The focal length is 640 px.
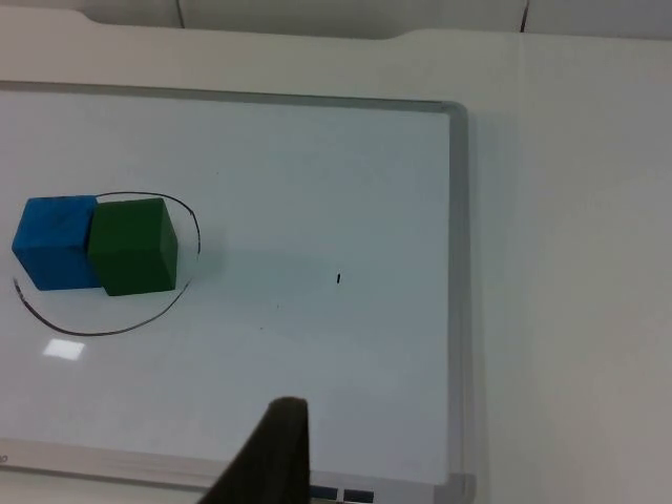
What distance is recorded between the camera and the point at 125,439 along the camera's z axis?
0.41 metres

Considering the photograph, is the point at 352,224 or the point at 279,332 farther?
the point at 352,224

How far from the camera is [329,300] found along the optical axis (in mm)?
466

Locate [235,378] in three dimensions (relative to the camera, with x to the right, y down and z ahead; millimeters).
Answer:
(-66, 72, 428)

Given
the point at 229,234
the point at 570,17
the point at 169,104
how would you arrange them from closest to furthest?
the point at 229,234
the point at 169,104
the point at 570,17

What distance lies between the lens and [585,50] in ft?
2.18

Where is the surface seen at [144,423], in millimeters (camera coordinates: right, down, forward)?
(-121, 98, 411)

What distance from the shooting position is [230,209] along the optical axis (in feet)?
1.74

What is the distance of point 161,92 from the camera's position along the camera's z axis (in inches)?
25.01

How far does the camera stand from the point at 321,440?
39.8cm

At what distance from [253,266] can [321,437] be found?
150mm

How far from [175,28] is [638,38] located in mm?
506

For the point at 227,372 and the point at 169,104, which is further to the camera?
the point at 169,104

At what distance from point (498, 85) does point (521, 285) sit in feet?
0.82

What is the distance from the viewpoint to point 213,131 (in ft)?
1.95

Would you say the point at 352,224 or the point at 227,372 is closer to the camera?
the point at 227,372

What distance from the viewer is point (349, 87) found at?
640 mm

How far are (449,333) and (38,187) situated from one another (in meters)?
0.37

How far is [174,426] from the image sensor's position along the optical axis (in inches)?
16.07

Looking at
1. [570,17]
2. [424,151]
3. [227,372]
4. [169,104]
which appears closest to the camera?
[227,372]

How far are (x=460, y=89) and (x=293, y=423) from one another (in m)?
0.58

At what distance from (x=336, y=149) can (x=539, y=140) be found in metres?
0.18

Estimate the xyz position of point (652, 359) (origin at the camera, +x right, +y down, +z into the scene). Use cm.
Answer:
(21.1, 5.9, 42.9)
